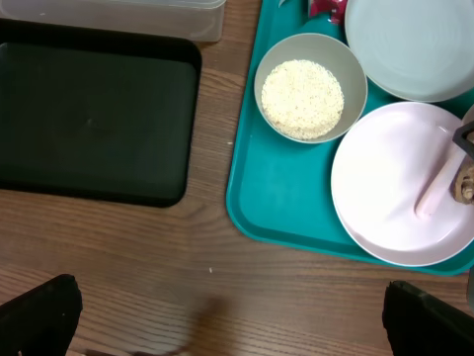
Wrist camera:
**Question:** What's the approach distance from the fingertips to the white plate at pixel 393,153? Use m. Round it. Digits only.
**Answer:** 0.28

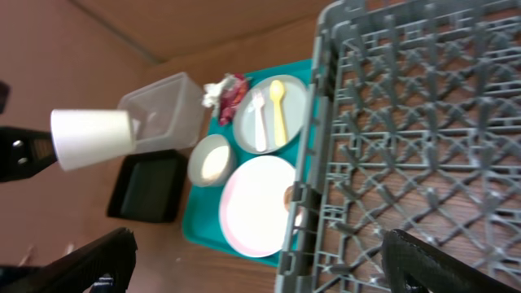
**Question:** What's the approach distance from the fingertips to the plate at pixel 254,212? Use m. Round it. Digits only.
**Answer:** 0.34

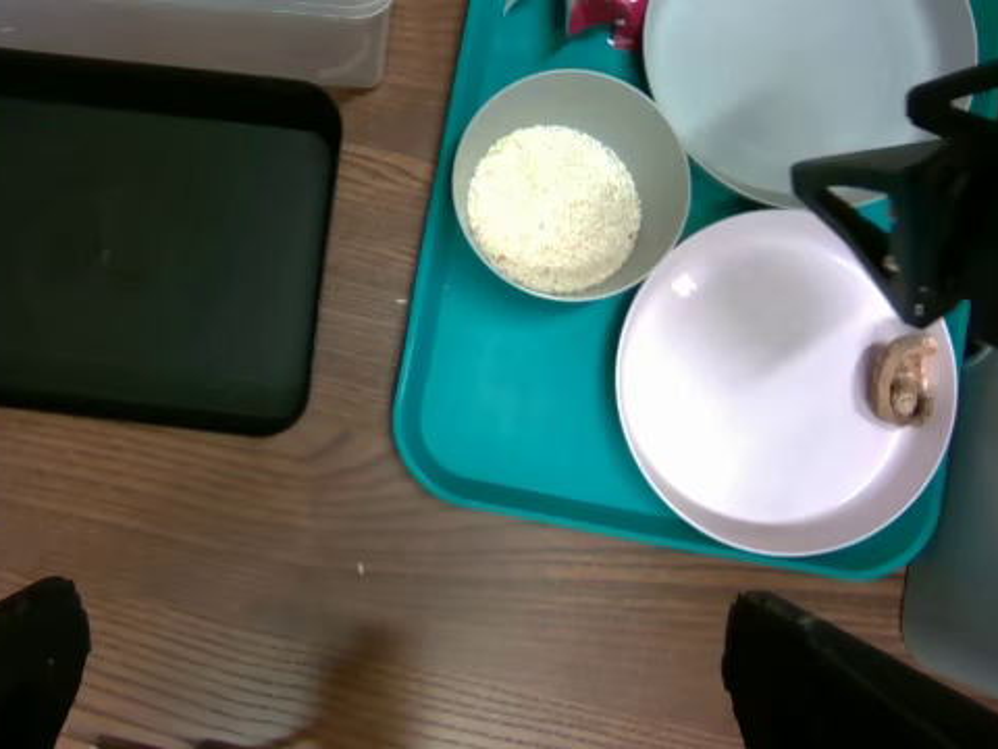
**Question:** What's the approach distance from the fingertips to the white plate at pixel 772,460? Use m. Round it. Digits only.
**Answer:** 0.25

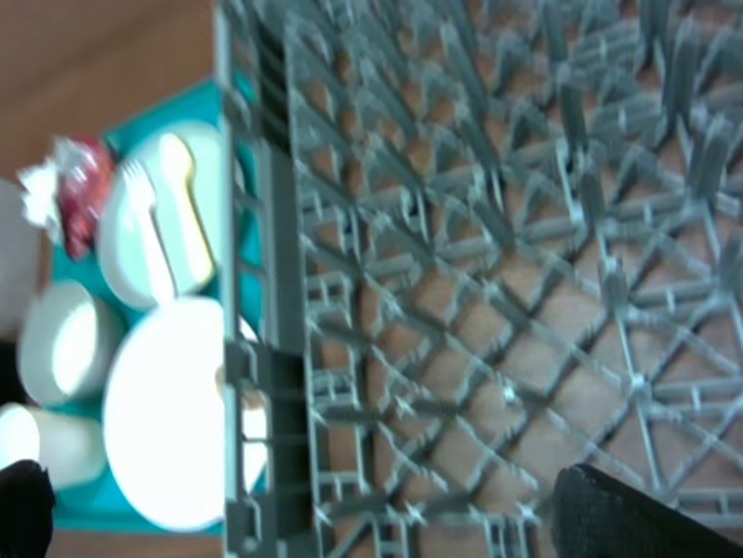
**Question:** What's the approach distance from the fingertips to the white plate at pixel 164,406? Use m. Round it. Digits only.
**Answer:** 0.32

